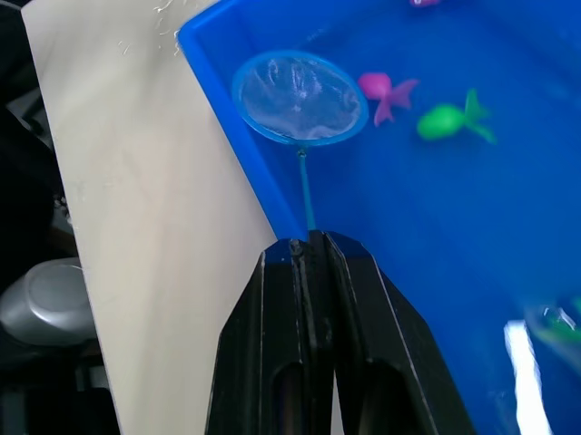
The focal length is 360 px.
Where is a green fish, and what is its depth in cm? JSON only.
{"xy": [445, 120], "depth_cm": 19.2}
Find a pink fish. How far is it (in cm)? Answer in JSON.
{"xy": [374, 83], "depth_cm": 21.5}
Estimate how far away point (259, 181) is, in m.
0.153
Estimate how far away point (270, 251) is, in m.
0.077
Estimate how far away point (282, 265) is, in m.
0.072
